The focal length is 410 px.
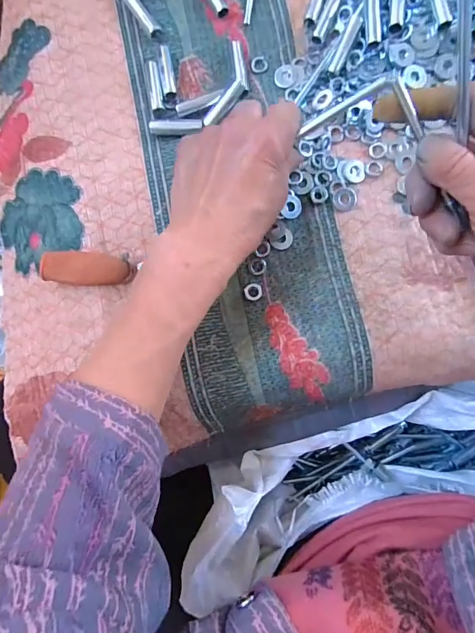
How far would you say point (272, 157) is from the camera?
0.826 ft

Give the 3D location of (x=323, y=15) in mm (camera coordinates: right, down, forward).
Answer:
(69, -242, 326)

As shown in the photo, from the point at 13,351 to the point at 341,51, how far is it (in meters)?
0.365

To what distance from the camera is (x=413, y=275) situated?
311mm

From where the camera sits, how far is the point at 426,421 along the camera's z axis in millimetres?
371

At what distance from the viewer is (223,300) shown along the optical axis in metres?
0.322

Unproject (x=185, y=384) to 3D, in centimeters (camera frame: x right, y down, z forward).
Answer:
(-4.0, 5.1, 30.8)

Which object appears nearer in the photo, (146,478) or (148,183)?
(146,478)

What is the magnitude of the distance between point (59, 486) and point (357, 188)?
0.293m

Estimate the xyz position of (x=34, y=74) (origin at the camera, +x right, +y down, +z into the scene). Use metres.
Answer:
(-0.173, -0.206, 0.345)

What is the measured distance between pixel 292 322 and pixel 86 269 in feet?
0.539

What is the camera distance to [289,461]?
0.341 meters

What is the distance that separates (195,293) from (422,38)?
271 millimetres

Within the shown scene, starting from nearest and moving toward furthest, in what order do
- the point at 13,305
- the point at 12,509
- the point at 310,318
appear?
1. the point at 12,509
2. the point at 310,318
3. the point at 13,305

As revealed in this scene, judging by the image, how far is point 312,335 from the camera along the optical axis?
0.999 feet

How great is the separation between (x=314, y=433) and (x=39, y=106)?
0.368 meters

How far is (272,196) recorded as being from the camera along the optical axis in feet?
0.868

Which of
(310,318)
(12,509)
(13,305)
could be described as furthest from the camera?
(13,305)

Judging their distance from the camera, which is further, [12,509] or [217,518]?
[217,518]

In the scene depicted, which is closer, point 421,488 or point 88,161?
point 88,161

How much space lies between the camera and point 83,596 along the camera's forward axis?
0.205 meters

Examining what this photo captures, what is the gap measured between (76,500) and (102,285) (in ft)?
0.527

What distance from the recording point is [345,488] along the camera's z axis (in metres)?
0.380
